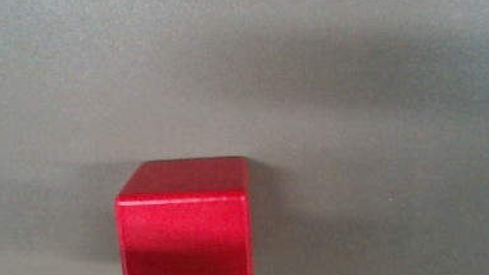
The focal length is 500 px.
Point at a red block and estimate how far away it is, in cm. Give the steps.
Pixel: (184, 226)
Edge pixels: (119, 239), (249, 233)
Size in pixels = √((249 − 119)² + (239 − 233)²) = 130 px
True size ≈ 5.0 cm
Depth = focal length × true size ÷ size in pixels = 500 × 5.0 ÷ 130 = 19.2 cm
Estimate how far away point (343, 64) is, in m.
0.21
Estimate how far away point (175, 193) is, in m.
0.19
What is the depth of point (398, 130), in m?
0.22
